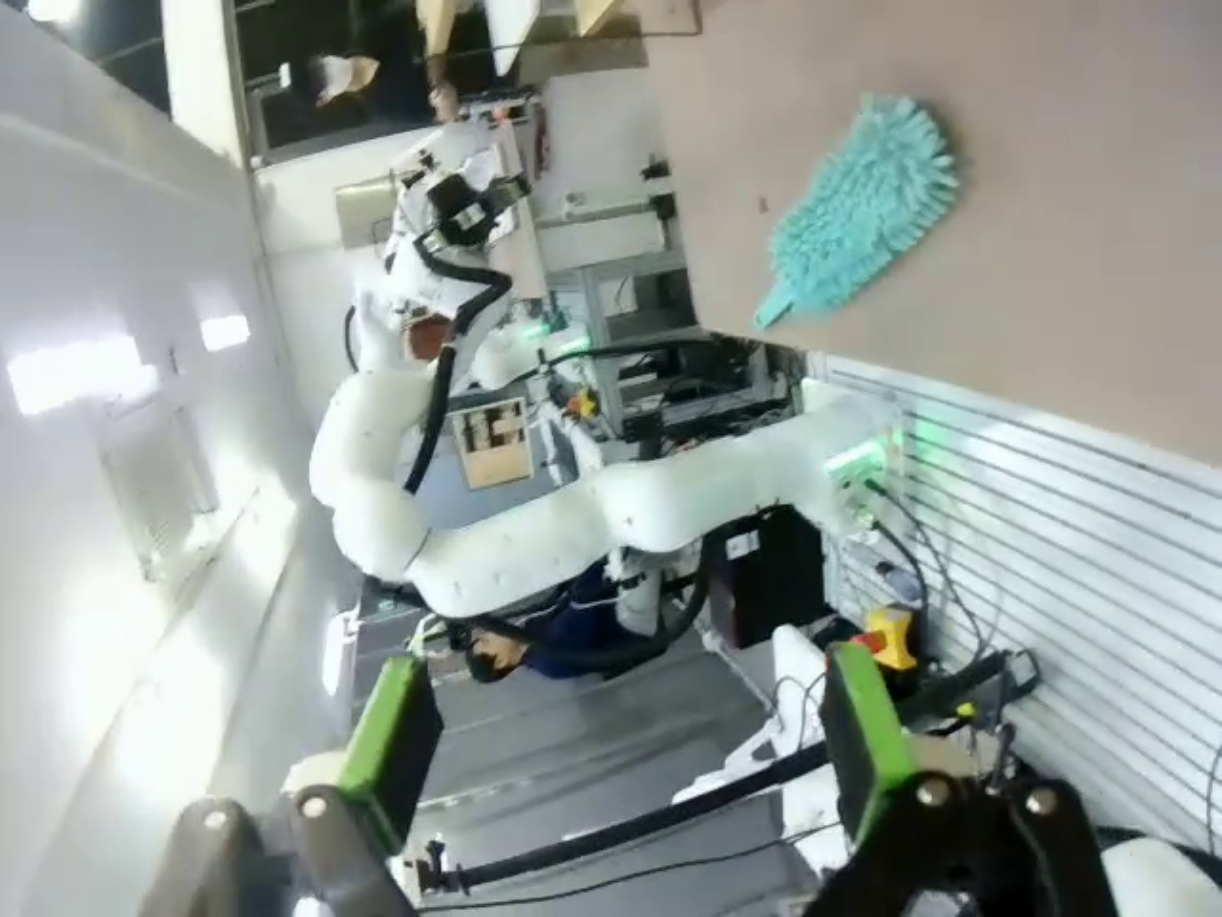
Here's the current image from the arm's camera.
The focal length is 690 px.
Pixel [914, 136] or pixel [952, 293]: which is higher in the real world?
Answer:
Pixel [914, 136].
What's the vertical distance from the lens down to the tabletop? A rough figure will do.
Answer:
~42 centimetres.
